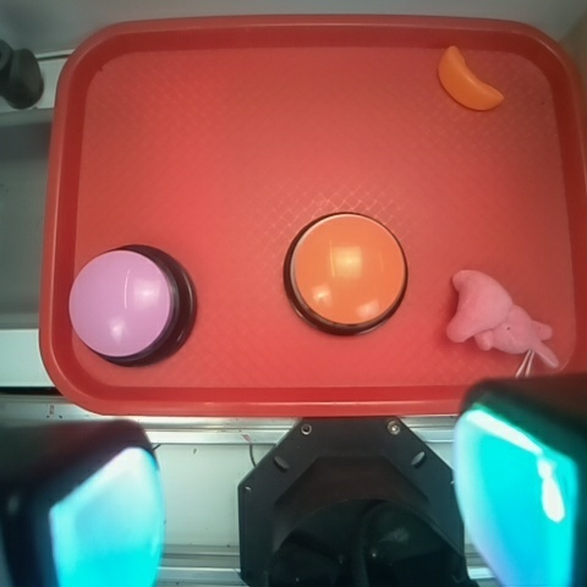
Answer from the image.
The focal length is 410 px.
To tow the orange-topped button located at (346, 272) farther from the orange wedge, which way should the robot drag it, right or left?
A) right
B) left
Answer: B
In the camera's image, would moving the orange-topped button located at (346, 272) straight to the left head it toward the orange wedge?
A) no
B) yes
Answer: A
